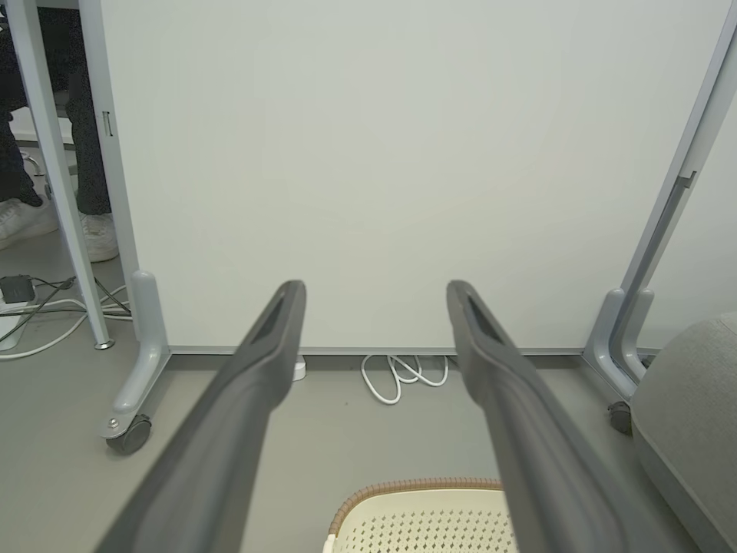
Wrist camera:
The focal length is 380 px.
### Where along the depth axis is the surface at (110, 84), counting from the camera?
Its depth is about 535 mm.

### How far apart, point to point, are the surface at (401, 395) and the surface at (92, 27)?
The distance is about 791 mm.

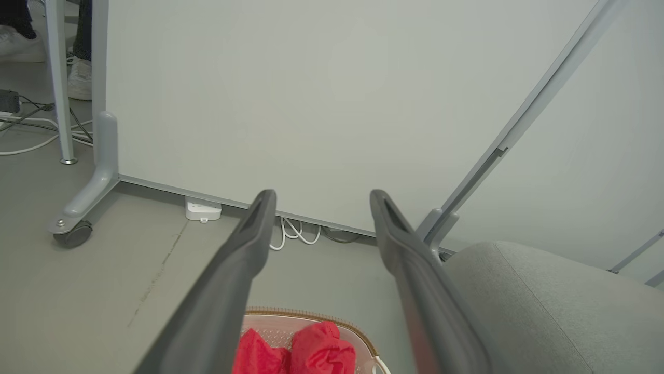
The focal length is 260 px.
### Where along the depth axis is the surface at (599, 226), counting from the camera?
Its depth is about 985 mm.

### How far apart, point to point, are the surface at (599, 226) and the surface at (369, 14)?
The distance is about 1245 mm.

